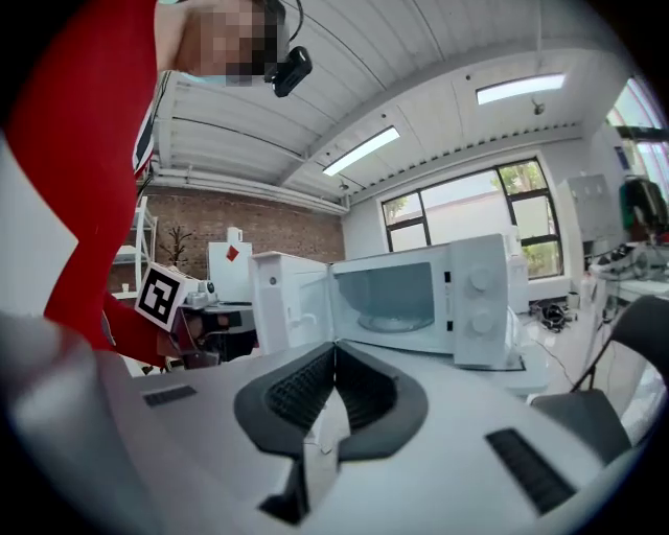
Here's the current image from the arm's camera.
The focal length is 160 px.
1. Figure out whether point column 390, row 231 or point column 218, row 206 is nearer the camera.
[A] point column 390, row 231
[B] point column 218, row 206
B
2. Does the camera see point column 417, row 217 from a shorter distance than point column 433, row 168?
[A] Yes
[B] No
B
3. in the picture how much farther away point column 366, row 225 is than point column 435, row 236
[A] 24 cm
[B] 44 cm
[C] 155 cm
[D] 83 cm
D
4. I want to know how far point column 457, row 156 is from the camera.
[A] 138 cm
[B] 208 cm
B
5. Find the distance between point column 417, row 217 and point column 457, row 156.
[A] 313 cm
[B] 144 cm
B
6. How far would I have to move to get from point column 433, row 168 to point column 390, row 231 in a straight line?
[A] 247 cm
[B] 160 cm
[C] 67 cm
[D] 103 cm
B
